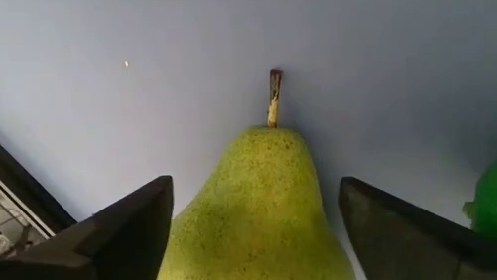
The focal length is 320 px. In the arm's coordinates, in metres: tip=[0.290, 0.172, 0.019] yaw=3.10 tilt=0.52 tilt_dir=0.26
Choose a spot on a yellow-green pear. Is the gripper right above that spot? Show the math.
Yellow-green pear: pixel (259, 217)
Spot straight below the gripper: (262, 187)
Offset right in the picture ≈ 0.007 m
Offset up in the picture ≈ 0.003 m
Picture right, in the arm's axes = (cos(yaw), sin(yaw)) = (cos(3.10), sin(3.10)) = (-0.999, 0.042)
Picture up, in the arm's axes = (-sin(yaw), cos(yaw)) = (-0.042, -0.999)
Move = offset right * picture right + offset up * picture up = 0.007 * (-0.999, 0.042) + 0.003 * (-0.042, -0.999) = (-0.007, -0.003) m
Target = tip + move = (0.290, 0.172) + (-0.007, -0.003) = (0.283, 0.169) m
Distance to move = sqrt((-0.007)^2 + (-0.003)^2) = 0.008 m
Lined up (within 0.02 m)? 0.008 < 0.02, so yes
